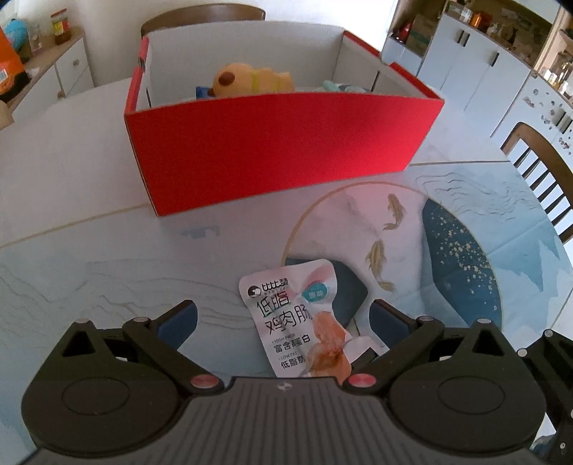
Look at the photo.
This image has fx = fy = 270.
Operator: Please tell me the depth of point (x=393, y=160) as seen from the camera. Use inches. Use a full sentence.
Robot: Along the camera's viewing axis, point (x=393, y=160) is 11 inches out.
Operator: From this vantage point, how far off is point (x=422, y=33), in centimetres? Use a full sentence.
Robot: Point (x=422, y=33) sits 172 centimetres from the camera.
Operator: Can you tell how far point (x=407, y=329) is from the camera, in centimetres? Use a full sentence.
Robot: Point (x=407, y=329) appears at a camera distance of 9 centimetres.
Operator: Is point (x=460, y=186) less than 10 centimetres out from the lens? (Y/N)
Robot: N
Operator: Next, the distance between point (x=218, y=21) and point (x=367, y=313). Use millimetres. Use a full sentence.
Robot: The distance of point (x=218, y=21) from point (x=367, y=313) is about 1027 millimetres.
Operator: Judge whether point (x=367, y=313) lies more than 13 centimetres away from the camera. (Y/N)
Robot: Y
